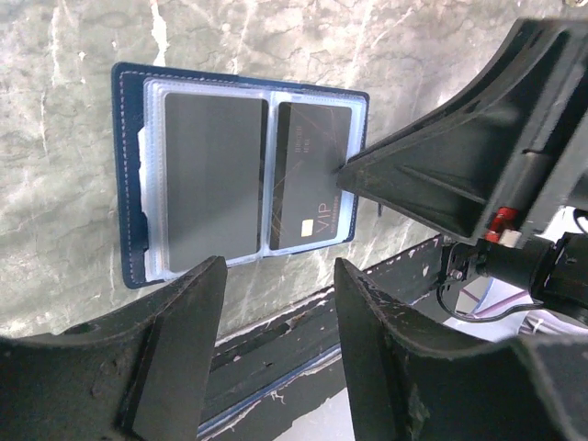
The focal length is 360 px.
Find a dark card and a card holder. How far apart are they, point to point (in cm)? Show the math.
Dark card: pixel (313, 130), depth ≈ 20.8 cm
Card holder: pixel (230, 160), depth ≈ 18.2 cm
Offset in the image plane ≈ 4.9 cm
Depth offset = 20.8 - 18.2 = 2.6 cm
Total distance = sqrt(offset in the image plane^2 + depth offset^2) = sqrt(4.9^2 + 2.6^2) = 5.5 cm
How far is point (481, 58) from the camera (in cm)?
31.6
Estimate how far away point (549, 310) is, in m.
0.36
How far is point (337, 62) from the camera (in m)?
0.22
